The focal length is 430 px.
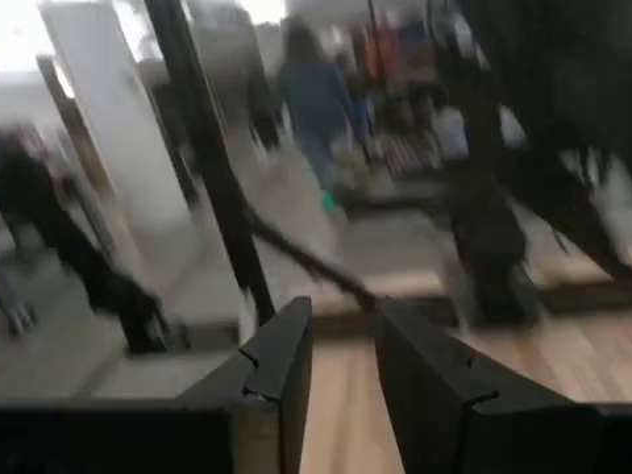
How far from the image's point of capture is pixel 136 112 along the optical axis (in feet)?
13.93

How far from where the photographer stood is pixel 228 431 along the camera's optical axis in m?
0.04

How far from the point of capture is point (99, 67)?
3908 millimetres

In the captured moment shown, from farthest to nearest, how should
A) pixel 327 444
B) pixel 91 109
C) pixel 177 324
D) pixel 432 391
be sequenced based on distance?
1. pixel 91 109
2. pixel 177 324
3. pixel 327 444
4. pixel 432 391

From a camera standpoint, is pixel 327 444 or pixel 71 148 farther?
pixel 71 148

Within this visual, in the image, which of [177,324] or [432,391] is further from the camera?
[177,324]

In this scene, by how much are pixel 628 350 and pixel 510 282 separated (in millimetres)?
161

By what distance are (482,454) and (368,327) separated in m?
0.64

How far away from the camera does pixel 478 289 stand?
0.65 m

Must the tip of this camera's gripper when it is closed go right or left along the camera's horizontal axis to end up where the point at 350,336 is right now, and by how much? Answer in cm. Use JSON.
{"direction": "right", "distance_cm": 4.9}

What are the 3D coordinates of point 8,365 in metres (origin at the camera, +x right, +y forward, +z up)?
(-1.903, 2.536, -0.793)

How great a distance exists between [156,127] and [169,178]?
1.809 feet

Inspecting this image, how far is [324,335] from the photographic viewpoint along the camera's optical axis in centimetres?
70.3

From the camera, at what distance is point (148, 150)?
4350mm

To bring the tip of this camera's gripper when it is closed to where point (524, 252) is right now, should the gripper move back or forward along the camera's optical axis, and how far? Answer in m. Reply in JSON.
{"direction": "forward", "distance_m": 0.488}

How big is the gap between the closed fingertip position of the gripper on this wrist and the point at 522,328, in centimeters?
60.0

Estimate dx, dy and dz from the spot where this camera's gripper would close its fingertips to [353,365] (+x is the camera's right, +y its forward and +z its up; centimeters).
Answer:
(4.8, 52.0, -17.0)

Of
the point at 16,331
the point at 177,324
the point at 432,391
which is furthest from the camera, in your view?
the point at 16,331

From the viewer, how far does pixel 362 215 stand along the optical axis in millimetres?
1151

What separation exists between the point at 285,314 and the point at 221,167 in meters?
0.54

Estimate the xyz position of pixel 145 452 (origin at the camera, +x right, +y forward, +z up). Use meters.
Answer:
(-0.015, 0.036, -0.018)

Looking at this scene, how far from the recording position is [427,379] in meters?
0.07

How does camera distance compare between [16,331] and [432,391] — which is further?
[16,331]

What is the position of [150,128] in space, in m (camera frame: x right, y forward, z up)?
(-1.732, 4.382, 1.136)

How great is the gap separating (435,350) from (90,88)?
4.54m

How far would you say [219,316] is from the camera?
2.694ft

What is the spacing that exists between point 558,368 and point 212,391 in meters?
0.59
